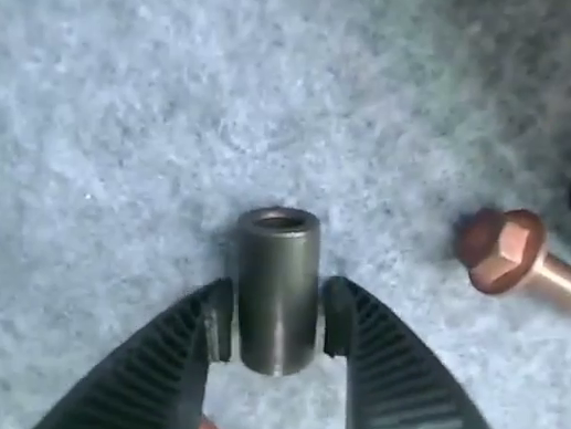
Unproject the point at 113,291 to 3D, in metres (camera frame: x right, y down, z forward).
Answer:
(-0.043, 0.019, 0.127)

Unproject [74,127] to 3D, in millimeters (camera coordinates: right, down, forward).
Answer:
(-48, -20, 114)

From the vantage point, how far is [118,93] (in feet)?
0.370

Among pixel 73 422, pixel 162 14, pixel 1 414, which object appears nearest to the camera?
pixel 73 422

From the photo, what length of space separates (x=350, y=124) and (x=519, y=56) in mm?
41

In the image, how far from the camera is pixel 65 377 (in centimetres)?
13.4

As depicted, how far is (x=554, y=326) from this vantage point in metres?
0.134

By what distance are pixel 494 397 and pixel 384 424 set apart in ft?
0.236

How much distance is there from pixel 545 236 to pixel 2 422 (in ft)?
0.474

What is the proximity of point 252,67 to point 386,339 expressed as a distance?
0.214 ft

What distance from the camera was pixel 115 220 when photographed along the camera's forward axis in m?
0.122

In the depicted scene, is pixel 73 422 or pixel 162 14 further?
pixel 162 14

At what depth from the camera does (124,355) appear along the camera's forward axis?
9.8cm

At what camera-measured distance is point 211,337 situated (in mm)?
111

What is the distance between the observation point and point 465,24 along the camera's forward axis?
11.2 cm

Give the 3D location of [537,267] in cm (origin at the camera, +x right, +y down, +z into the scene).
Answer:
(5.6, 1.2, 11.4)

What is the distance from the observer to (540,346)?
0.136 metres

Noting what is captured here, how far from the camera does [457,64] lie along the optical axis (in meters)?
0.114

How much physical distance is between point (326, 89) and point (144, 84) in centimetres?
4.1

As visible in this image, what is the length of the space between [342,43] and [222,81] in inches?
1.12

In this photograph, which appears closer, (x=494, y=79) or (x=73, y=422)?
(x=73, y=422)

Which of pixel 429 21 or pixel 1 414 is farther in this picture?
pixel 1 414

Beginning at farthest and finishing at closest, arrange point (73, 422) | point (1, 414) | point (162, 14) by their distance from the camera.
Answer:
point (1, 414)
point (162, 14)
point (73, 422)
